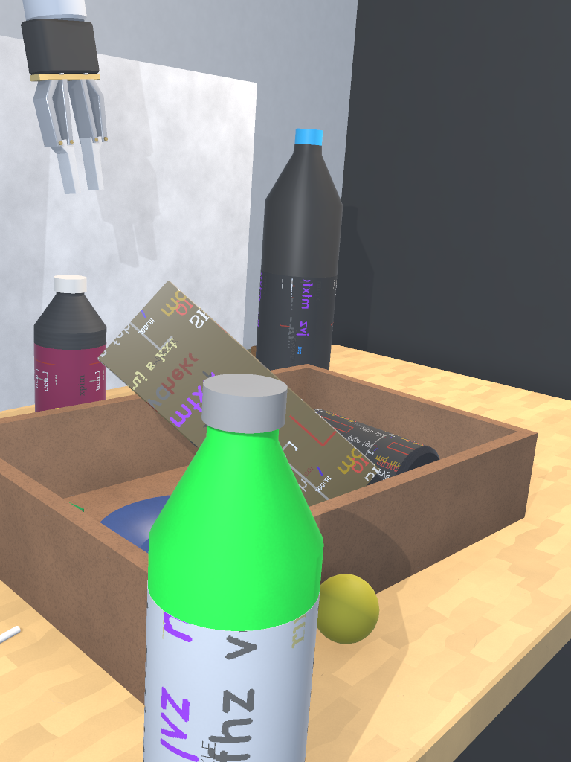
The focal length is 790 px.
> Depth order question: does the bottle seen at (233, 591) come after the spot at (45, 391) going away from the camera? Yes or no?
No.
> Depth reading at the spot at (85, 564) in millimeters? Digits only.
426
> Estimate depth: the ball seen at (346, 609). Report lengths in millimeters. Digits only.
449
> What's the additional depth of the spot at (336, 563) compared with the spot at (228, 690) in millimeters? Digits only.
210
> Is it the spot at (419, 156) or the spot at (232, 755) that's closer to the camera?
spot at (232, 755)
